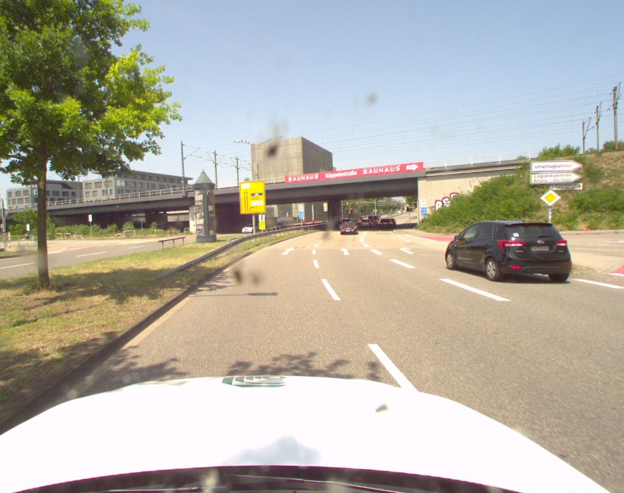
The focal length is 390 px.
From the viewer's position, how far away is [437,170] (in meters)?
47.0

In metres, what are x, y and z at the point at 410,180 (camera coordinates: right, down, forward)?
(11.56, -8.12, 50.55)

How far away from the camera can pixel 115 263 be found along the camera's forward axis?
14.2m

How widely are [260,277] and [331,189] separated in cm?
4427

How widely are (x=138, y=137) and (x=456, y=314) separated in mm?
6674

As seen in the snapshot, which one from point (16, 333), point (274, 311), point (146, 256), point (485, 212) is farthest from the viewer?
point (485, 212)

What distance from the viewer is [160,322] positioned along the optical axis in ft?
19.4

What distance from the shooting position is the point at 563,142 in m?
52.1

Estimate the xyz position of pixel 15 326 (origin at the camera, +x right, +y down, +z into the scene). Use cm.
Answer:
(-426, 114, 508)

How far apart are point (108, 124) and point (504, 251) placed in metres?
9.51

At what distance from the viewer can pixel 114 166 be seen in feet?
32.3

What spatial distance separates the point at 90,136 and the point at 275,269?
319 inches

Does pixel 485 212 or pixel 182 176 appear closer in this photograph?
pixel 485 212

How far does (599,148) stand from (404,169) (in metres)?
17.3

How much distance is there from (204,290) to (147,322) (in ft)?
9.99

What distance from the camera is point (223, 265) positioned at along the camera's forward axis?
1328 centimetres

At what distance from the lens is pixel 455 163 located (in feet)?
152

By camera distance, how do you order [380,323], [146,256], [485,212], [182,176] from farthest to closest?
[182,176] → [485,212] → [146,256] → [380,323]

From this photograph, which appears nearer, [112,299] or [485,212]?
[112,299]

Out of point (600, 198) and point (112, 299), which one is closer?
point (112, 299)

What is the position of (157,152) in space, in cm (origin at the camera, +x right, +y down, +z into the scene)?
(-370, -221, 878)

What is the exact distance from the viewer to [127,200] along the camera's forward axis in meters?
67.6

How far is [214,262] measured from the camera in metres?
14.2
